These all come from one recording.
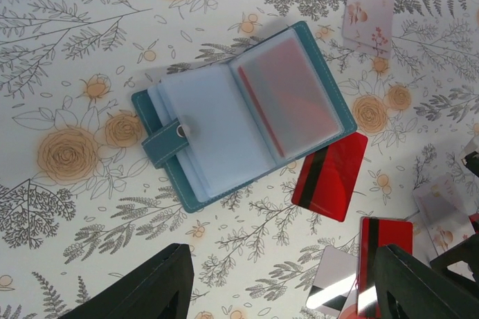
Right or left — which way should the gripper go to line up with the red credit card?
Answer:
right
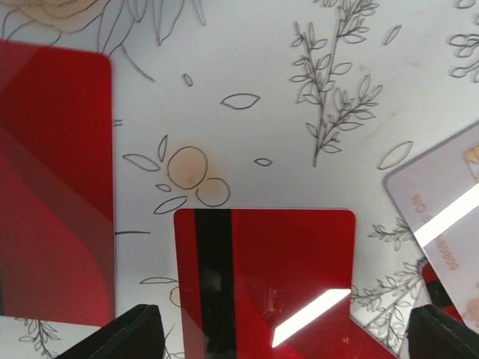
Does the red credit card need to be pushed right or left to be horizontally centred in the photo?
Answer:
right
